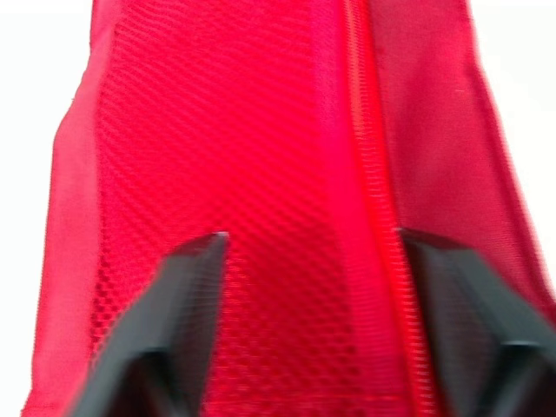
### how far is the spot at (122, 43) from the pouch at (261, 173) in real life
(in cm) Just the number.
9.3

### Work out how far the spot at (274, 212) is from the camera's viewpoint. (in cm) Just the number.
10.4

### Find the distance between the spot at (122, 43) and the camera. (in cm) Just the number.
14.5

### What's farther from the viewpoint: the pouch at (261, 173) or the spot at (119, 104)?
spot at (119, 104)

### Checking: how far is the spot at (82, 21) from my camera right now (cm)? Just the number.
17.9

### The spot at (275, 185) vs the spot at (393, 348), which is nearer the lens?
spot at (393, 348)

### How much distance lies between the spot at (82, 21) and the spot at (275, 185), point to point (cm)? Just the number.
15.8

